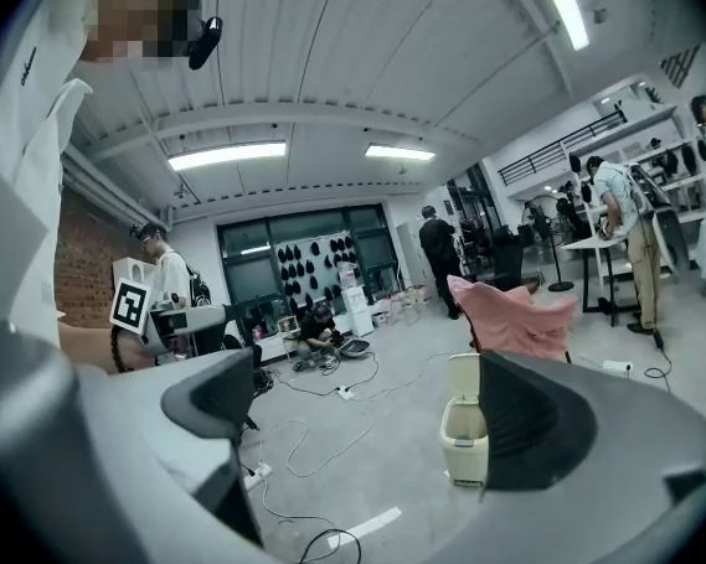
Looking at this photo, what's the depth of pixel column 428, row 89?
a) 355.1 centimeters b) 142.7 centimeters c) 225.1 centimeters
b
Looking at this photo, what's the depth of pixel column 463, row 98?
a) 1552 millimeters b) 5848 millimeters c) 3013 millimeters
a
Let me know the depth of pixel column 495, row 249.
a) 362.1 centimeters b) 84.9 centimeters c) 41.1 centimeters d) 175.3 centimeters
d
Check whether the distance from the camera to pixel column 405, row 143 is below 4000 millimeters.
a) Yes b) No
a
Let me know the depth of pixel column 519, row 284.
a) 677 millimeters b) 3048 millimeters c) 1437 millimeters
c
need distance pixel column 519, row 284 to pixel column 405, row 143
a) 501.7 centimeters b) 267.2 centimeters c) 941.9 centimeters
b
